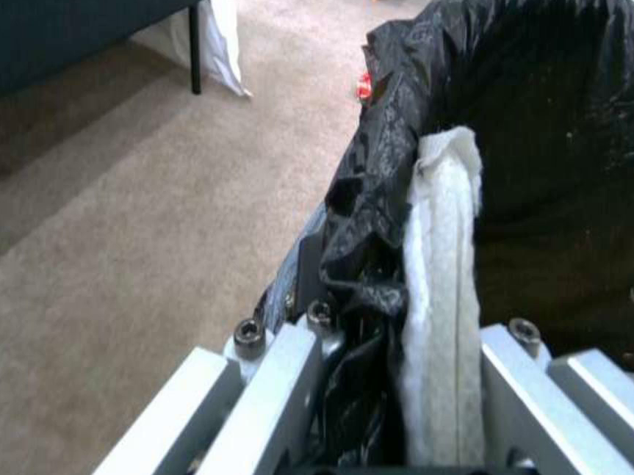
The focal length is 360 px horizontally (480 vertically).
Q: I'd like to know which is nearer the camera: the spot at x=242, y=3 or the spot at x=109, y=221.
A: spot at x=109, y=221
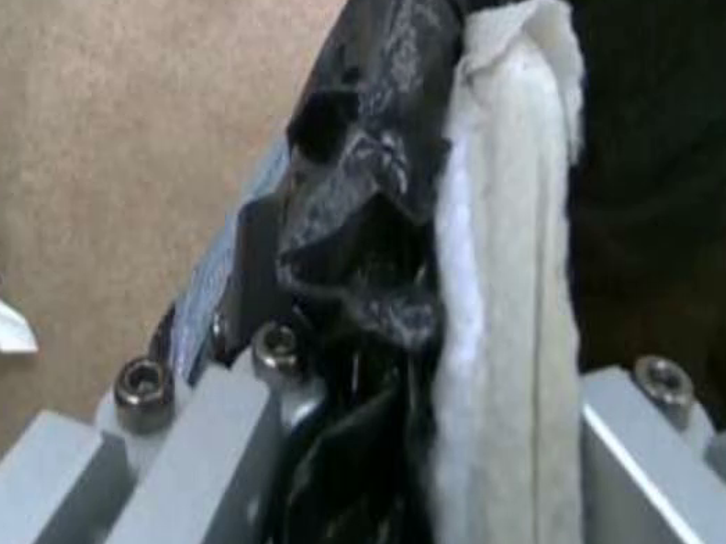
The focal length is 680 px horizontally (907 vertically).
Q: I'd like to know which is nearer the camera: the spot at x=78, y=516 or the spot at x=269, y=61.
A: spot at x=78, y=516
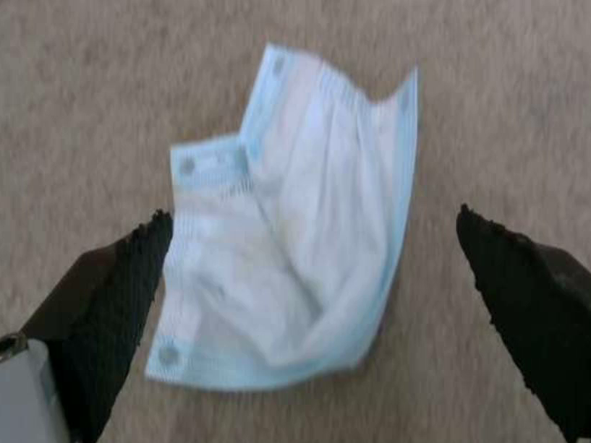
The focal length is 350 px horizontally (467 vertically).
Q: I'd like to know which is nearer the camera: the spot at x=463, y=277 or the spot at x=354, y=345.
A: spot at x=354, y=345
